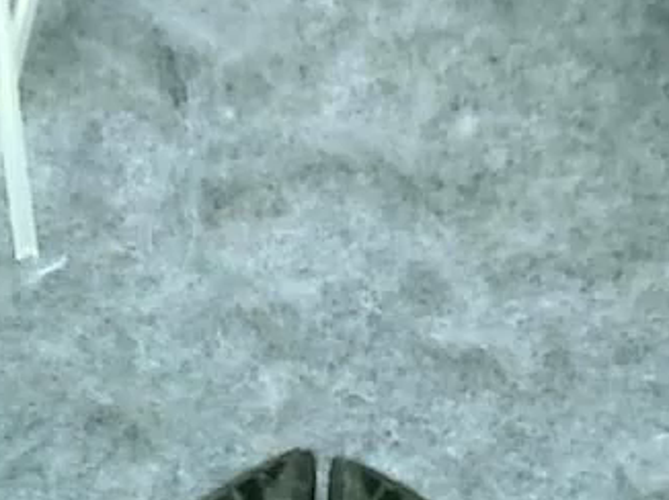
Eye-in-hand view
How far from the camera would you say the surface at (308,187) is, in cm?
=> 14.7 centimeters
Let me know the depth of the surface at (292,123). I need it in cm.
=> 15.0 centimeters
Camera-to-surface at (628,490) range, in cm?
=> 13.1 centimeters
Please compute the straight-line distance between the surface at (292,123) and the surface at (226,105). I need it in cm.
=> 1.1 centimeters
